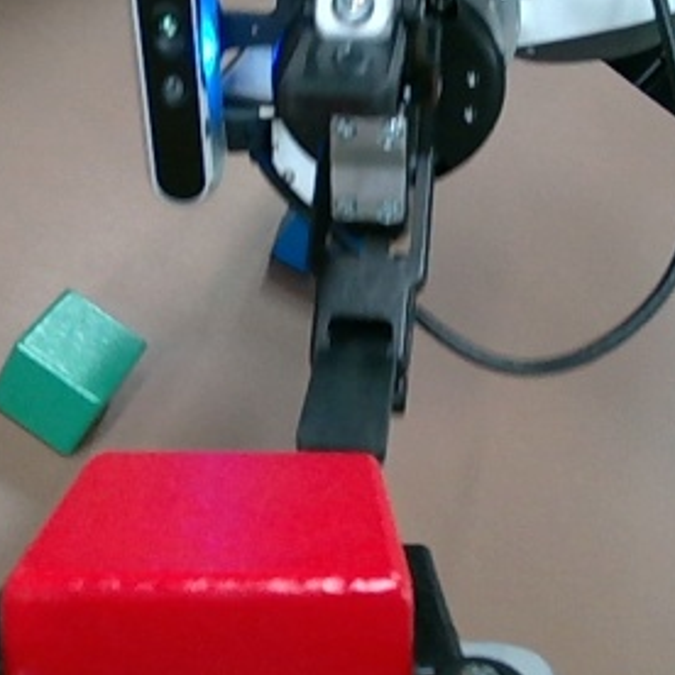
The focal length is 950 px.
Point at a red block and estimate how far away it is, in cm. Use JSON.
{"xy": [211, 617], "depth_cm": 11.2}
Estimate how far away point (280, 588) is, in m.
0.11
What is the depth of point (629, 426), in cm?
74.5
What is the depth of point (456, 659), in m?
0.12
